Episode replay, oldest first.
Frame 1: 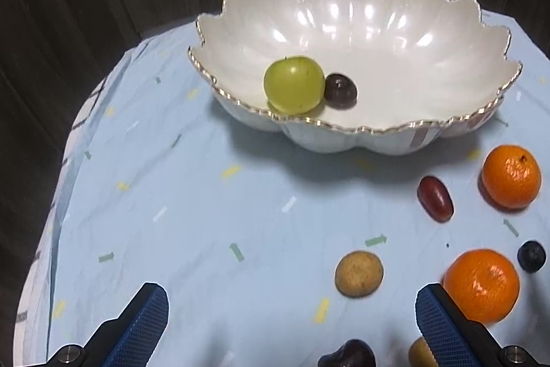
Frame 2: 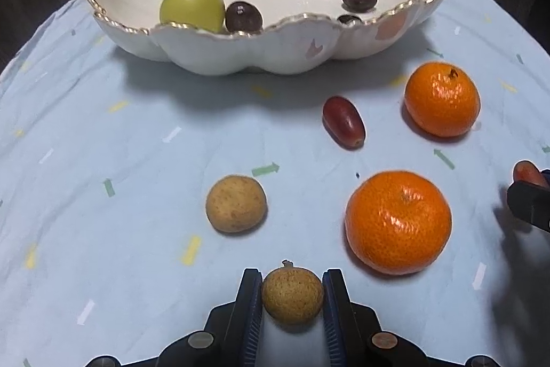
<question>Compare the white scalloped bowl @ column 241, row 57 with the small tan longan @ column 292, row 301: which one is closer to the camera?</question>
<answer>Looks like the small tan longan.</answer>
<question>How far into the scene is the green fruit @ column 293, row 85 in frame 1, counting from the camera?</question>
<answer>Roughly 233 mm.</answer>
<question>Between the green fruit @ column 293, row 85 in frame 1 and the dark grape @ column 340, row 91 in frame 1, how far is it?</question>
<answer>roughly 42 mm</answer>
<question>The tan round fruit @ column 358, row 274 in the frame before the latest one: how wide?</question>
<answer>roughly 28 mm</answer>
